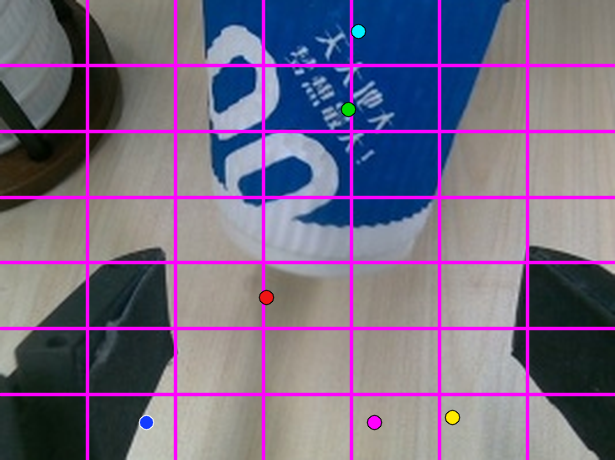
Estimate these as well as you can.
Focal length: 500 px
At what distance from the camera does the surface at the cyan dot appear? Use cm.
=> 8.2 centimetres
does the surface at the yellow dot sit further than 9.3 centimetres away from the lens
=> yes
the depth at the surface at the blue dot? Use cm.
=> 15.2 centimetres
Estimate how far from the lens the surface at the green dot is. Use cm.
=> 9.0 centimetres
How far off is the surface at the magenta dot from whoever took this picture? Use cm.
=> 15.9 centimetres
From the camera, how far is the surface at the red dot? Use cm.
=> 17.3 centimetres
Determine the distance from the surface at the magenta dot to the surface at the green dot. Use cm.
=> 10.9 centimetres
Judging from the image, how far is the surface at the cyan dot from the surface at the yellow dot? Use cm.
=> 12.9 centimetres
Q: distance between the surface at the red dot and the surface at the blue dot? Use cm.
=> 5.5 centimetres
